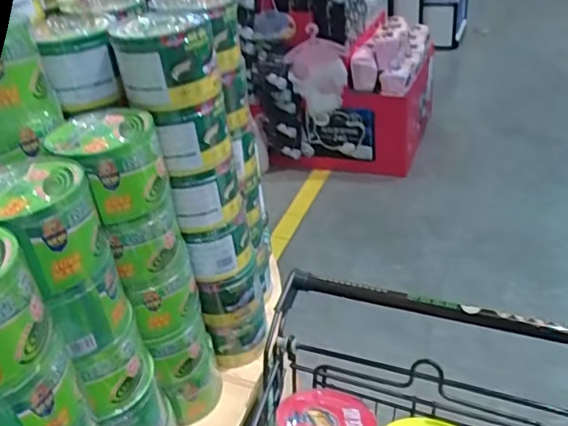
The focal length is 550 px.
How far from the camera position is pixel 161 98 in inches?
28.40

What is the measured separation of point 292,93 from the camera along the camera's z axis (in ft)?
9.305

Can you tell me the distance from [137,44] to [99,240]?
250 mm

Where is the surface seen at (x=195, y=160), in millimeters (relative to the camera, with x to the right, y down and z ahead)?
(-127, -75, 784)

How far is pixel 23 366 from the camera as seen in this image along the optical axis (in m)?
0.495

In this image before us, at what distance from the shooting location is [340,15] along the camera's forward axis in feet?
7.845

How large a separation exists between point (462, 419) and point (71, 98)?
70.6 centimetres

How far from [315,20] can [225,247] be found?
1827 millimetres

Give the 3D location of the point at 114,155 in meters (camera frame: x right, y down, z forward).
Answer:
(-0.200, -0.068, 0.644)

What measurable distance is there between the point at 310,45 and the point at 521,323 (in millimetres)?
2033

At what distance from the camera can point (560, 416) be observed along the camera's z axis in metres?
0.713

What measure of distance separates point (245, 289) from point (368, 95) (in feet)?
6.936

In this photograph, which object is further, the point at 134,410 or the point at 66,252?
the point at 134,410

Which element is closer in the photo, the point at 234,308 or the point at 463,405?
the point at 463,405

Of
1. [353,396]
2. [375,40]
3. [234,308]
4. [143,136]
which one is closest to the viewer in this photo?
[143,136]

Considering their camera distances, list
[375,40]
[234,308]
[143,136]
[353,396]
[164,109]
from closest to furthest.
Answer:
[143,136] < [164,109] < [353,396] < [234,308] < [375,40]

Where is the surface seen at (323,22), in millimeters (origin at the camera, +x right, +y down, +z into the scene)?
(179, -862, 2470)

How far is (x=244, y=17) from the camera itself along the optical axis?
8.175 ft

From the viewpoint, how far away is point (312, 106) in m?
2.929

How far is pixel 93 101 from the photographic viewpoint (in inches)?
30.33

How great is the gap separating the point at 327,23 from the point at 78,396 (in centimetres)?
215.5

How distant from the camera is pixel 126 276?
733 millimetres

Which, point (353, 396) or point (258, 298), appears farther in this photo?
point (258, 298)
